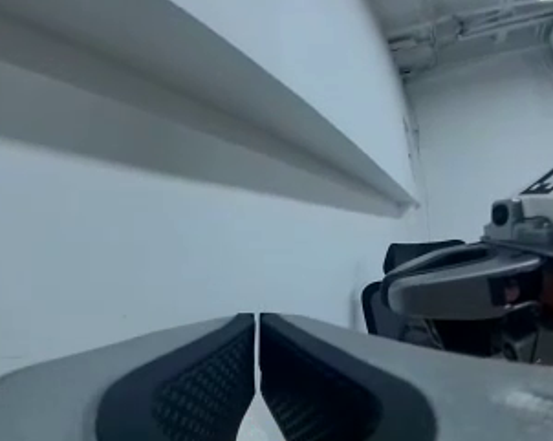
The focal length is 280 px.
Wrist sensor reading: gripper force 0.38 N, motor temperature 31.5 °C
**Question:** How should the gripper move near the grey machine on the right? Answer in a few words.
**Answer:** Slowly, without bumping it.

**Question:** What's the distance from my viewpoint to the spot at pixel [103, 8], in cm? Reply in plain English.
**Answer:** Depth: 23.3 cm.

**Question:** The spot at pixel [412, 10] is how far from the camera, in cm? Reply in plain English.
**Answer:** I'd estimate 193.5 cm.

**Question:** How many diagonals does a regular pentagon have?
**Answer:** A regular pentagon has five diagonals.

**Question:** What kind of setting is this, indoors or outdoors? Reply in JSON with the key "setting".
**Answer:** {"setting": "indoors"}

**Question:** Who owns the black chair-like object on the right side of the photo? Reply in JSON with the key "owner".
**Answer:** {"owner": "can't tell from the photo"}

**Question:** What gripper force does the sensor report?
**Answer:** The sensor reports a gripper force of 0.38 N.

